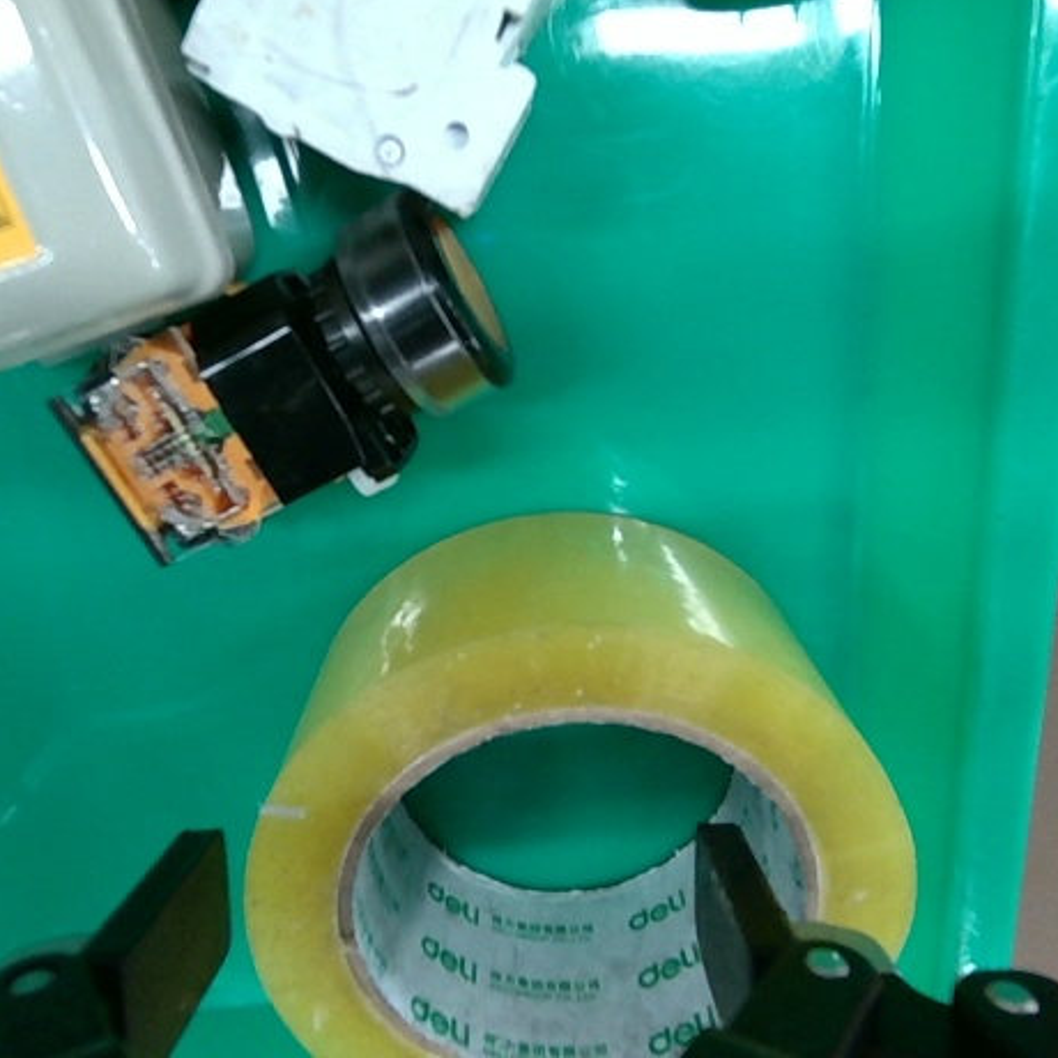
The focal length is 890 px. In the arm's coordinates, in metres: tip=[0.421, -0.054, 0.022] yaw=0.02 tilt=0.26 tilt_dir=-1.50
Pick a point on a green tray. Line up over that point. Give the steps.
Green tray: at (974, 417)
Going straight down, the gripper lands at: (470, 756)
Error right in the image ≈ 0.088 m
Error up in the image ≈ 0.077 m
Image right, in the arm's axes = (cos(yaw), sin(yaw)) = (cos(0.02), sin(0.02)) = (1.000, 0.020)
Image up, in the arm's axes = (-sin(yaw), cos(yaw)) = (-0.020, 1.000)
Move = error right × image right + error up × image up = 0.088 × (1.000, 0.020) + 0.077 × (-0.020, 1.000) = (0.086, 0.079) m
Goal = tip + move = (0.421, -0.054) + (0.086, 0.079) = (0.507, 0.025) m
Length of the move = √(0.086² + 0.079²) = 0.117 m
Lined up before the move (within 0.02 m)? 0.117 ≥ 0.02, so no
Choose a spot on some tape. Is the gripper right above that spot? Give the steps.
Tape: at (585, 624)
Going straight down, the gripper lands at: (470, 756)
Error right in the image ≈ 0.021 m
Error up in the image ≈ 0.053 m
Image right, in the arm's axes = (cos(yaw), sin(yaw)) = (cos(0.02), sin(0.02)) = (1.000, 0.020)
Image up, in the arm's axes = (-sin(yaw), cos(yaw)) = (-0.020, 1.000)
Move = error right × image right + error up × image up = 0.021 × (1.000, 0.020) + 0.053 × (-0.020, 1.000) = (0.020, 0.053) m
Goal = tip + move = (0.421, -0.054) + (0.020, 0.053) = (0.441, -0.001) m
Length of the move = √(0.020² + 0.053²) = 0.057 m
Lined up (within 0.02 m)? 0.057 ≥ 0.02, so no
